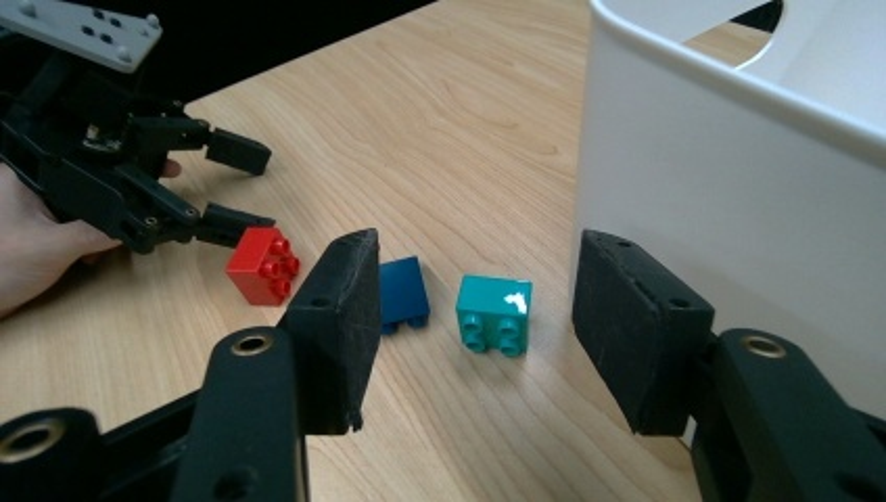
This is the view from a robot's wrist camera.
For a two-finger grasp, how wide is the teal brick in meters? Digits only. 0.030
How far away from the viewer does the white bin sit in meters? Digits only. 0.096
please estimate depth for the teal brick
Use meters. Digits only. 0.195
